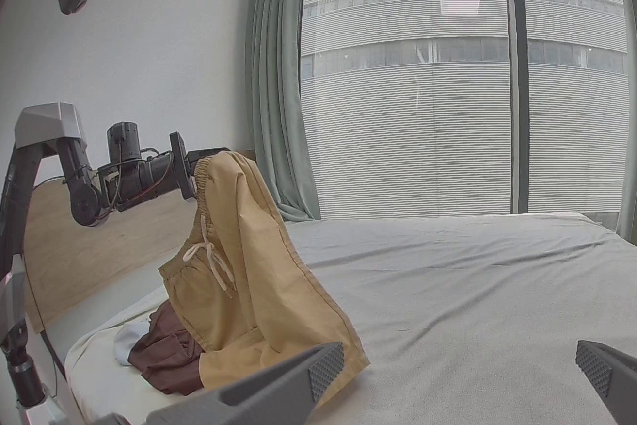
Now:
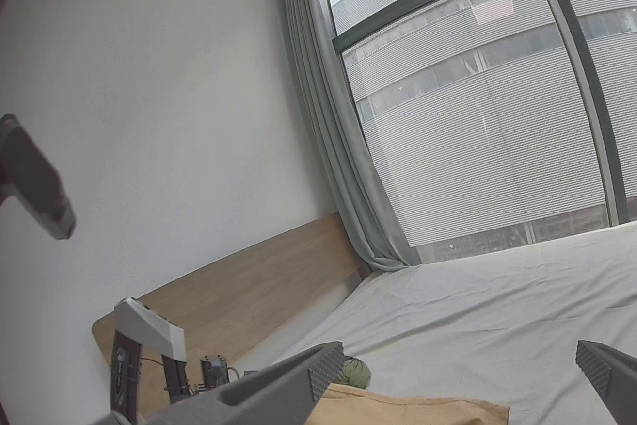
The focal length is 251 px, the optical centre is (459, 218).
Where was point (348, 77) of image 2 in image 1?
[301, 26]
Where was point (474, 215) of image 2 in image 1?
[388, 182]
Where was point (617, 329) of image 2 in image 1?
[498, 279]
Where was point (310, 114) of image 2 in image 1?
[254, 46]
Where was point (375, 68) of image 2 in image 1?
[331, 27]
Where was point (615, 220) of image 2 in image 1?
[516, 210]
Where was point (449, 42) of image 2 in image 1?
[407, 17]
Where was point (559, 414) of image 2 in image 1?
[435, 334]
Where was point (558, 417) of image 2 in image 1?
[434, 337]
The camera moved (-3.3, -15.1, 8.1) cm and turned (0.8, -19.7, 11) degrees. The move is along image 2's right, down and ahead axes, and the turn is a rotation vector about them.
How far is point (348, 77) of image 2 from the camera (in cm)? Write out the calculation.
In image 1: (301, 26)
Lens distortion: too large to triangulate
Estimated depth ≈ 153.2 cm
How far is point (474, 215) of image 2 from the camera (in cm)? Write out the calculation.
In image 1: (388, 182)
Lens distortion: small
Without the rotation = (388, 182) rotated by (-0.8, 19.7, -11) degrees = (471, 192)
Parallax in y = 192 − 215 = -23 px
Pixels from centre = 192 − 218 = -26 px
Depth = (focal length × move down − pixels from centre × move ahead) ÷ parallax = (251 × (-15.1) − (-26) × 8.1) ÷ (-23) = (-3790.1 − (-210.6)) ÷ (-23) = -3579.5 ÷ (-23) = 155.6 cm
